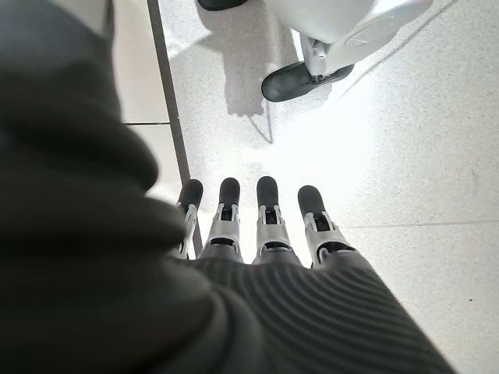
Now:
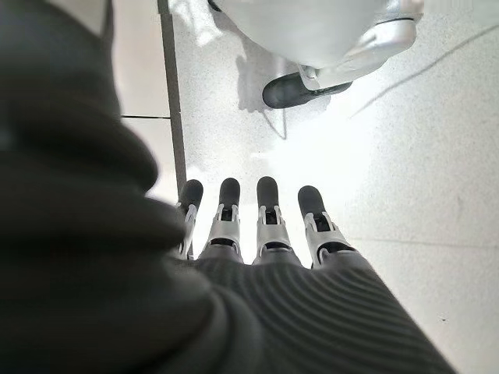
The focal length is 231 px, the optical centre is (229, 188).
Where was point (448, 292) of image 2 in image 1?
[472, 271]
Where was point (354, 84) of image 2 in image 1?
[355, 69]
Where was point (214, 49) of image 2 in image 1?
[207, 50]
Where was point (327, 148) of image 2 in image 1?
[333, 137]
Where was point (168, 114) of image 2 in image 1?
[167, 120]
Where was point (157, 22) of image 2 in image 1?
[147, 28]
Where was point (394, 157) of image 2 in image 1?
[403, 139]
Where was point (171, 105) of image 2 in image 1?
[170, 110]
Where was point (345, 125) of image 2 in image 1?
[348, 111]
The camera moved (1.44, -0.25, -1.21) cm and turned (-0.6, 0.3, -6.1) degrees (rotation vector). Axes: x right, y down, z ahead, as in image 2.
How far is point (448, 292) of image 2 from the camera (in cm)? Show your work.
In image 1: (472, 271)
Lens distortion: too large to triangulate
Estimated depth ≈ 50.4 cm
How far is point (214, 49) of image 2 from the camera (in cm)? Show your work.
In image 1: (207, 50)
Lens distortion: small
Without the rotation = (207, 50) rotated by (0.6, -0.3, 6.1) degrees = (221, 45)
Parallax in x = 221 - 214 = 7 px, too small to triangulate
Estimated depth ≈ 48.5 cm
